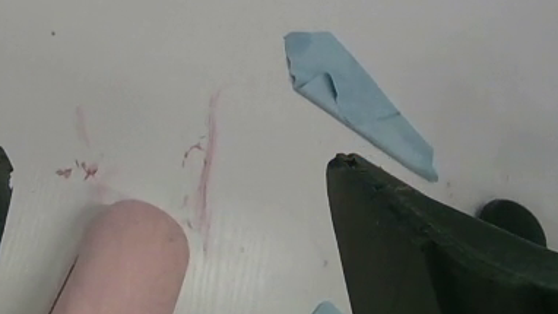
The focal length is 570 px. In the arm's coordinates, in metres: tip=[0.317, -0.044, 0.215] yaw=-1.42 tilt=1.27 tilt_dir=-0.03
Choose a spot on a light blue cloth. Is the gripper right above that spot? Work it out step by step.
Light blue cloth: at (329, 76)
Spot straight below the gripper: (7, 238)
Gap right in the picture: about 0.233 m
Gap up in the picture: about 0.137 m
Picture right, in the arm's axes = (cos(yaw), sin(yaw)) = (cos(-1.42), sin(-1.42)) = (0.150, -0.989)
Picture up, in the arm's axes = (-sin(yaw), cos(yaw)) = (0.989, 0.150)
Move = gap right * picture right + gap up * picture up = 0.233 * (0.150, -0.989) + 0.137 * (0.989, 0.150) = (0.170, -0.210) m
Target = tip + move = (0.317, -0.044) + (0.170, -0.210) = (0.487, -0.254) m
Length of the move = sqrt(0.170^2 + (-0.210)^2) = 0.270 m
Lined up (within 0.02 m)? 0.270 >= 0.02, so no
